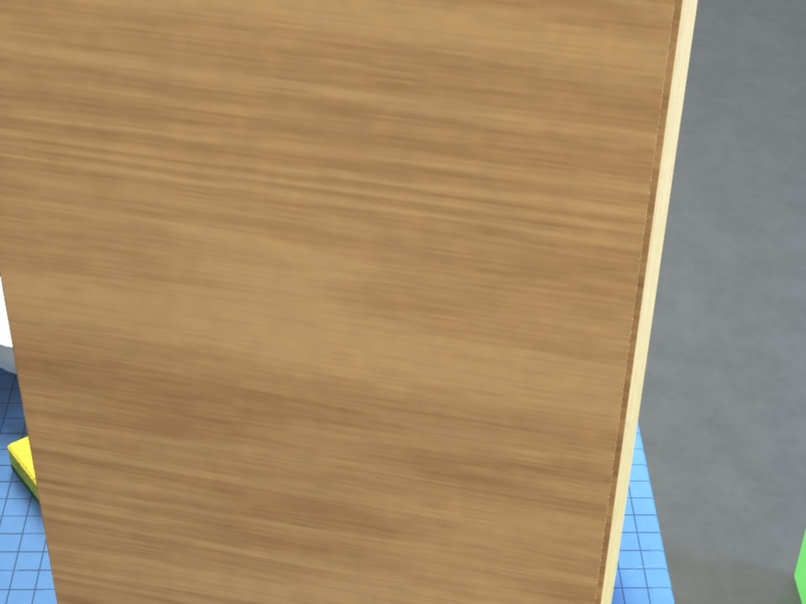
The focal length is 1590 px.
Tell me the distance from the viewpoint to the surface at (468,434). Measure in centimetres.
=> About 65.5 cm.
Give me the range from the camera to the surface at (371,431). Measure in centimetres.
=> About 66.7 cm.
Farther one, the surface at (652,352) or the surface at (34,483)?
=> The surface at (652,352).
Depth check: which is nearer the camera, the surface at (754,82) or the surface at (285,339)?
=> The surface at (285,339).
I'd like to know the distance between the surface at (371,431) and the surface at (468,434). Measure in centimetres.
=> About 4.2 cm.
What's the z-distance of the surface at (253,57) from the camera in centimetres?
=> About 57.0 cm.
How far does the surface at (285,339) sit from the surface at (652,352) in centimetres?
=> About 181.1 cm.
